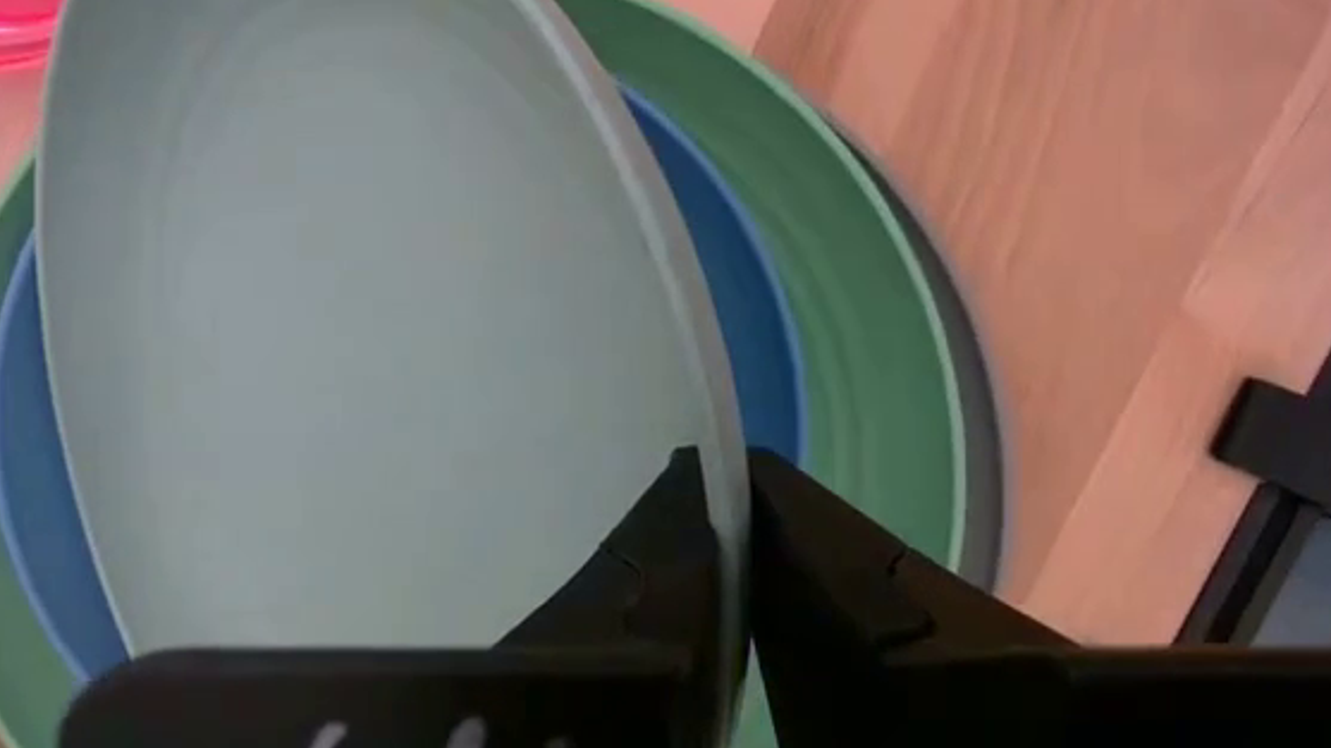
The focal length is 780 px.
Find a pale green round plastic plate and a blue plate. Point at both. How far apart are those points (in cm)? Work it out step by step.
Pale green round plastic plate: at (887, 426), depth ~ 19.0 cm
Blue plate: at (37, 503), depth ~ 18.4 cm
Difference in the image plane ~ 20.7 cm
Depth difference = 19.0 - 18.4 = 0.6 cm
Distance = sqrt(difference in the image plane**2 + depth difference**2) = sqrt(20.7**2 + 0.6**2) = 20.7 cm
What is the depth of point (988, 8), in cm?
21.5
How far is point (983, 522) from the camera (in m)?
0.21
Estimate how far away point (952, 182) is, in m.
0.22
